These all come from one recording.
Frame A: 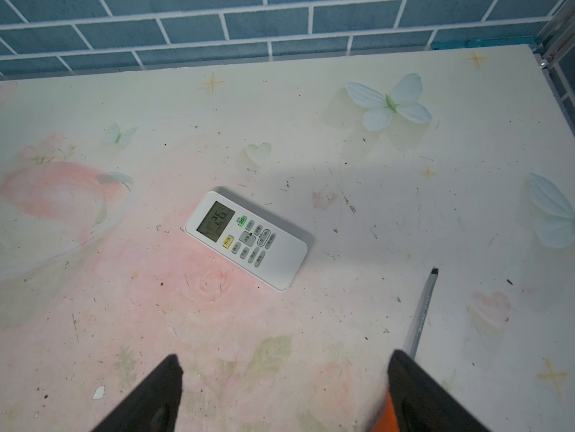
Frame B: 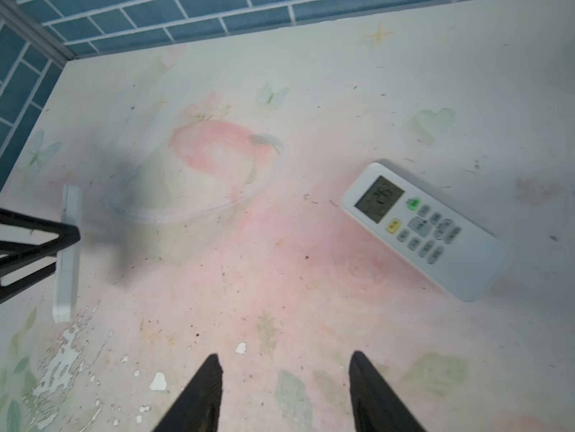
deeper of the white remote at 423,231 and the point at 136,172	the point at 136,172
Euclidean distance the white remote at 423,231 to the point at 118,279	0.35 metres
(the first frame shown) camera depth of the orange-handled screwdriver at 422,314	0.24 metres
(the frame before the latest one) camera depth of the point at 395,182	0.29 metres
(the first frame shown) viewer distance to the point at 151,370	0.23 metres
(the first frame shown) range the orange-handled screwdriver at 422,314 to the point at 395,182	0.14 metres
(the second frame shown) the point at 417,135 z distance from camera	0.26 metres
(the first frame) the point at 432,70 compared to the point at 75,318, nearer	the point at 75,318
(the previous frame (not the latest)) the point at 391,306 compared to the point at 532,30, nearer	the point at 391,306
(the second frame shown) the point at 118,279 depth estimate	0.31 metres
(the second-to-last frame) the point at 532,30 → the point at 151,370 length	0.66 metres
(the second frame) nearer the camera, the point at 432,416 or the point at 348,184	the point at 432,416
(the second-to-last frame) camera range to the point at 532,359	0.22 metres
